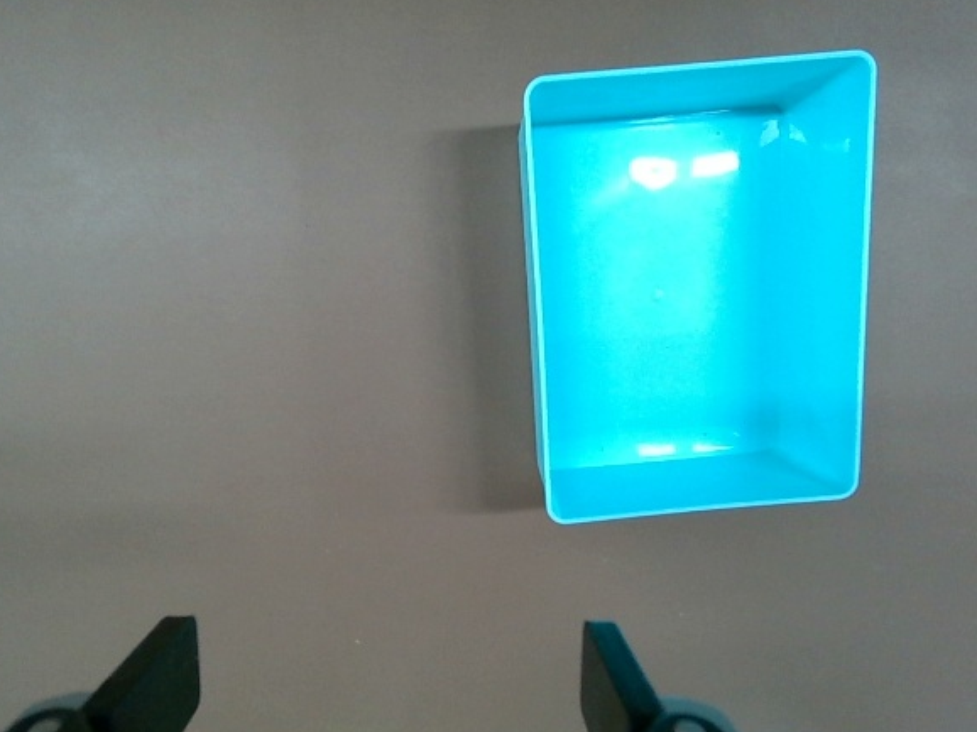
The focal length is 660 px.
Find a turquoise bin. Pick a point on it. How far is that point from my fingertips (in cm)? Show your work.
Where the fingertips would meet: pixel (397, 634), depth ≈ 16.4 cm
Turquoise bin: pixel (697, 195), depth ≈ 55.0 cm
Forward = object depth − fingertip depth = 55.0 − 16.4 = 38.6 cm
Right of the fingertips ≈ 22.8 cm
Down from the fingertips ≈ -23.0 cm
Total distance = √(forward² + right² + down²) = √(38.6² + 22.8² + (-23.0)²) = 50.4 cm
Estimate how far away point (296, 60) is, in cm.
52.5
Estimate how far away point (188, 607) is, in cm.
61.6
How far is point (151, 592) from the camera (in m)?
0.612
